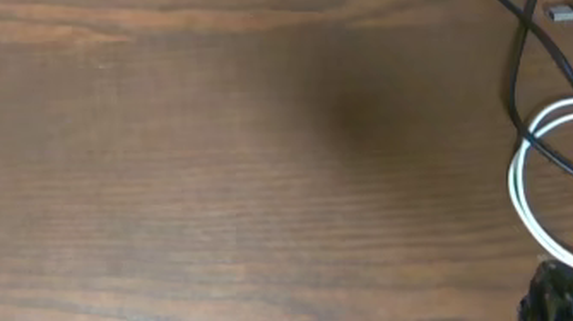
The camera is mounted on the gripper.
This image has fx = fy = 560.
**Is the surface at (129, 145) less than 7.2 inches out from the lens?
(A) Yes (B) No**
B

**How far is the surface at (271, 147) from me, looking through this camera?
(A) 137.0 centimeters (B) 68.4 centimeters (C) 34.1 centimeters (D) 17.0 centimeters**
C

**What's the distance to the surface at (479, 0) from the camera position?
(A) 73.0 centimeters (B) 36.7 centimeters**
B

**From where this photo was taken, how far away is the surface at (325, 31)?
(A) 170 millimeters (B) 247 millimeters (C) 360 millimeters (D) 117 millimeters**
C

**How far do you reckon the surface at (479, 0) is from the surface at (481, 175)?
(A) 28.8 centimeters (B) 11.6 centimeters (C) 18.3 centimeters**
B

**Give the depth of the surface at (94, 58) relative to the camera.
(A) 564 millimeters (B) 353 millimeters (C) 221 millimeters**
B

